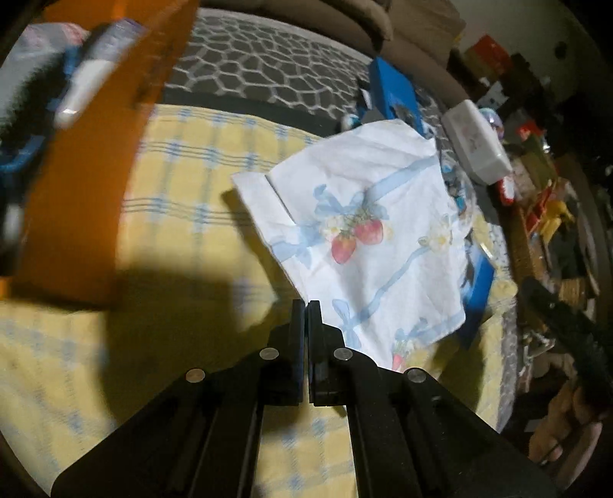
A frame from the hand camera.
Can you tell how far the white cloth @ <364, 230> is from the camera? -> 141 millimetres.
Can you tell how far the yellow checked towel @ <184, 199> is from the camera? -> 133 millimetres.
Can you tell how far pixel <393, 361> is from the camera? -> 140 millimetres.
Can you tell how far pixel <259, 193> is from the camera? -> 133 millimetres.
Can you tell how far pixel <391, 140> is from the camera? -> 180 millimetres.
